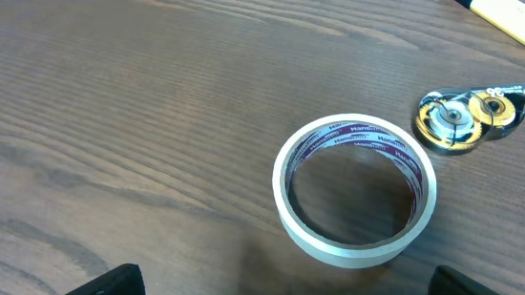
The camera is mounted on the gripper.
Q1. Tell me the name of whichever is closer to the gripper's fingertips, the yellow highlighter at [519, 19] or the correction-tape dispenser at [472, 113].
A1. correction-tape dispenser

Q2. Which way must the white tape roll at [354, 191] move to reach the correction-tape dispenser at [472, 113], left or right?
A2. right

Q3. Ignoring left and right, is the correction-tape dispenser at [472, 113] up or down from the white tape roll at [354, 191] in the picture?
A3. up

